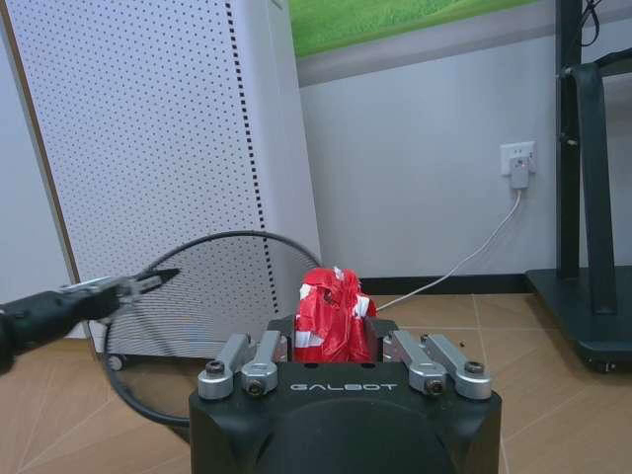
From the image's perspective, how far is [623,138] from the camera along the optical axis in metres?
0.968

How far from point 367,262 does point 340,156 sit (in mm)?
349

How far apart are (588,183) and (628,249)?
407 millimetres

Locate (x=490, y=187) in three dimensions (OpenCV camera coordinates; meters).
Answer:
(0.510, -0.149, 1.091)

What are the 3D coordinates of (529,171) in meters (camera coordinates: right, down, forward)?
(0.593, -0.185, 1.038)

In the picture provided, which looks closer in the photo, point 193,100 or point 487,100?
point 193,100

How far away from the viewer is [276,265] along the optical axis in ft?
2.562

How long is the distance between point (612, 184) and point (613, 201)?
0.153 feet

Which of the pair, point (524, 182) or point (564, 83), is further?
point (524, 182)

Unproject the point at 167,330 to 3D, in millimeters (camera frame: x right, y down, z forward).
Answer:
(-330, 210, 892)

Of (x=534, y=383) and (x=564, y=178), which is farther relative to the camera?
(x=564, y=178)

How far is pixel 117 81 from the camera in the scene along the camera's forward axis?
30.76 inches

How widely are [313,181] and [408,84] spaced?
399mm

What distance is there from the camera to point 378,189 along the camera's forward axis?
1.192 m

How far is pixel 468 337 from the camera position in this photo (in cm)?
93.3

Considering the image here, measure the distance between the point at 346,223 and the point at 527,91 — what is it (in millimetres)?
618

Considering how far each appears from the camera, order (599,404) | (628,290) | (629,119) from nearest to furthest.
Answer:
1. (599,404)
2. (628,290)
3. (629,119)

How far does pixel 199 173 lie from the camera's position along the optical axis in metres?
0.772

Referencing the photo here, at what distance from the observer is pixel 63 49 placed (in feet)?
2.632

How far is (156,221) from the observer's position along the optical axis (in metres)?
0.833

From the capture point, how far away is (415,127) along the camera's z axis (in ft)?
3.663

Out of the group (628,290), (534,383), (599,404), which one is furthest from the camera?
(628,290)

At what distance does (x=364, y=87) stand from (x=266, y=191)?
0.573 metres
